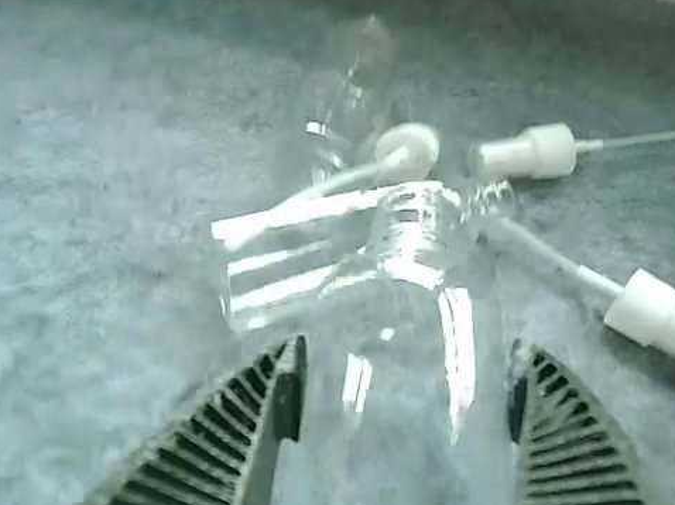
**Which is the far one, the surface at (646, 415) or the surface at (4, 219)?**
the surface at (4, 219)

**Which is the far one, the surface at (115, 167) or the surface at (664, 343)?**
the surface at (115, 167)

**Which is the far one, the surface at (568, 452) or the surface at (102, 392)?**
the surface at (102, 392)

